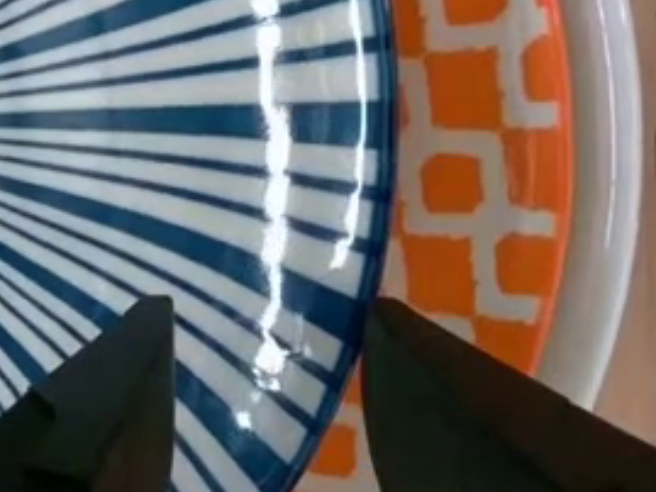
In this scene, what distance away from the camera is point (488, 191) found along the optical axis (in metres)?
0.125

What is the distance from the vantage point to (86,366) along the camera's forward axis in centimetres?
8.0

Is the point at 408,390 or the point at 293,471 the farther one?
the point at 293,471

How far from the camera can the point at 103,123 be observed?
12.9cm

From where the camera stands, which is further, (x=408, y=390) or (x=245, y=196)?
(x=245, y=196)

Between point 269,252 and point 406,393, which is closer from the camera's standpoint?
point 406,393

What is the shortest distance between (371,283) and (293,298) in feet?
0.041

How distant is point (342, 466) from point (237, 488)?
1.8 cm

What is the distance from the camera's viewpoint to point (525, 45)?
0.397ft

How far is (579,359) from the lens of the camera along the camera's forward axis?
131mm

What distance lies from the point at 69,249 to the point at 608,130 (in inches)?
3.49

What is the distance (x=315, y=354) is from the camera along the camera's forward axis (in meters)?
0.128

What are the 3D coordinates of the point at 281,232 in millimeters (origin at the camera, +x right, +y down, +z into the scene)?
(-8, -2, 128)

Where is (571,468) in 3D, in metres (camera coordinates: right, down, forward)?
(0.018, 0.017, 0.067)

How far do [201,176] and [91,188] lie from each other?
0.020 m

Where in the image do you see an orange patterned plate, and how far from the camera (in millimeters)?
(471, 120), 124 millimeters

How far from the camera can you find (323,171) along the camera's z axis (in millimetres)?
126

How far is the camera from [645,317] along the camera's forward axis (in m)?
0.155
